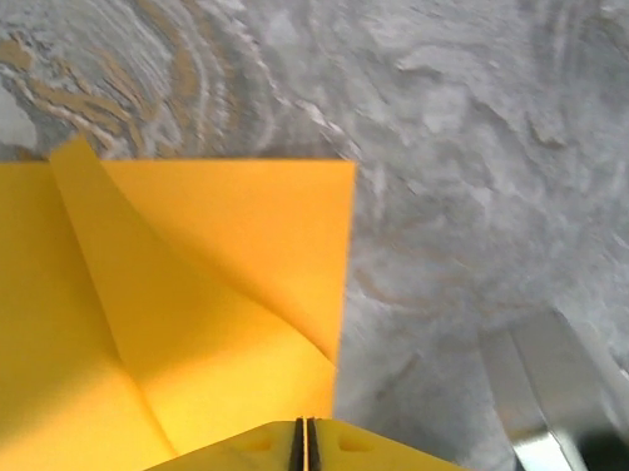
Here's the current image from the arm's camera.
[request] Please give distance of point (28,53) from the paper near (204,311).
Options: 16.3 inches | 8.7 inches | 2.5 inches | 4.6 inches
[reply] 2.5 inches
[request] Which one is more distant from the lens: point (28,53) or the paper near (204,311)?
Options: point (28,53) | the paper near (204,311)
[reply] the paper near (204,311)
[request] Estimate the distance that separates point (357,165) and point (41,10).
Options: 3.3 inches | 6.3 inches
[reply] 3.3 inches
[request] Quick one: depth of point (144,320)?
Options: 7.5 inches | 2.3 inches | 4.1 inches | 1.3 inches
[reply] 4.1 inches
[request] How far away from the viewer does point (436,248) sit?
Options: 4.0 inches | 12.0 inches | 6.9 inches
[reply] 6.9 inches
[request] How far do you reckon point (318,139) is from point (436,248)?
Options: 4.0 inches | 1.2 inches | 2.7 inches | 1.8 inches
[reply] 2.7 inches
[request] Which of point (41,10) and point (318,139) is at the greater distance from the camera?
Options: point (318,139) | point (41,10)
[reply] point (318,139)
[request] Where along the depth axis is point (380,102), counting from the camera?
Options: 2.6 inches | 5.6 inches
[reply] 5.6 inches
